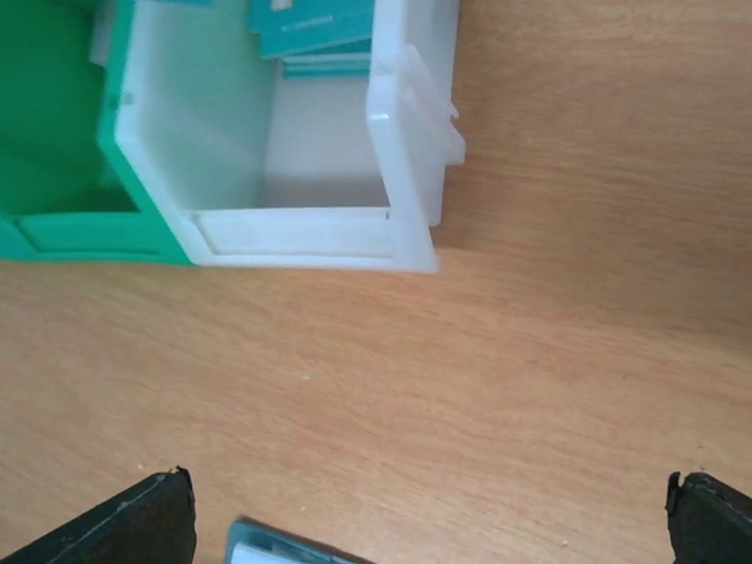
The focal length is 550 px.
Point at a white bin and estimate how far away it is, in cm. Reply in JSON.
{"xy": [266, 169], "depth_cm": 27.8}
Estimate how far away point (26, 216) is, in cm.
27.5
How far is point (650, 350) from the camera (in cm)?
20.5
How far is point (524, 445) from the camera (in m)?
0.218
